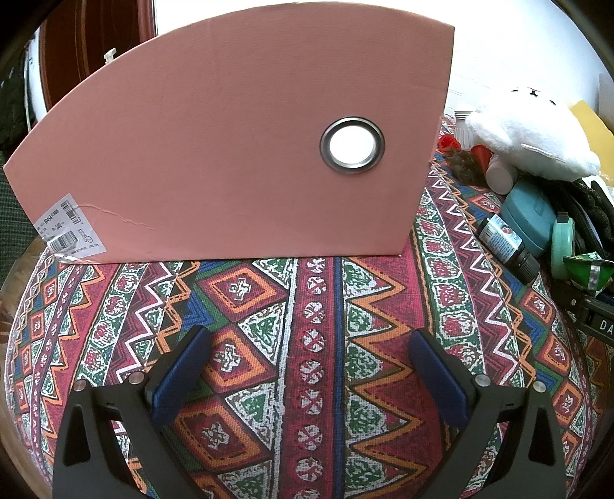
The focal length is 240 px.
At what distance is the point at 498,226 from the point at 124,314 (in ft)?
0.91

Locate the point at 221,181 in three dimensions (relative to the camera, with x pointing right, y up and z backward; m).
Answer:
(-0.042, 0.038, -0.108)

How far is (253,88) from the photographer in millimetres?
75

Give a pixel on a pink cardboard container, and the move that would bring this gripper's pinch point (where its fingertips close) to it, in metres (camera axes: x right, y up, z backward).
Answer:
(230, 146), offset (-0.034, 0.085, 0.037)

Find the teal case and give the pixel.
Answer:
(529, 215)

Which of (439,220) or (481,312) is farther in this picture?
(439,220)

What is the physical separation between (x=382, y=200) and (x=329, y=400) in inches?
4.10

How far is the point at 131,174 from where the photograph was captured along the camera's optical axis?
0.10 meters

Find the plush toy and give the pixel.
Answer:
(529,134)

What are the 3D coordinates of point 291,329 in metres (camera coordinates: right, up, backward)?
(-0.008, -0.037, -0.121)

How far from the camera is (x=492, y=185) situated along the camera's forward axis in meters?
0.21

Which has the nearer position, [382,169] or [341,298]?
[382,169]

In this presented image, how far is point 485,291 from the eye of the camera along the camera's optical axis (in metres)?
0.13

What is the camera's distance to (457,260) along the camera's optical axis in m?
0.15

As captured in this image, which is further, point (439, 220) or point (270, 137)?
point (439, 220)

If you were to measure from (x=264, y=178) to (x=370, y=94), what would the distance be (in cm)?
6.2

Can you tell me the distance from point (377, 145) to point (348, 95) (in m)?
0.03

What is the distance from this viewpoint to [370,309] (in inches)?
5.03

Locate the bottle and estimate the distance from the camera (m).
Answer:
[502,242], 0.136 m

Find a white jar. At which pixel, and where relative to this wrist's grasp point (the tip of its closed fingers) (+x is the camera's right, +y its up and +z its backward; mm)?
[498, 173], offset (220, 133, -62)

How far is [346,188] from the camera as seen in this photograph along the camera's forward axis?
4.49 inches

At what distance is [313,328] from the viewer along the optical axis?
12.2 cm
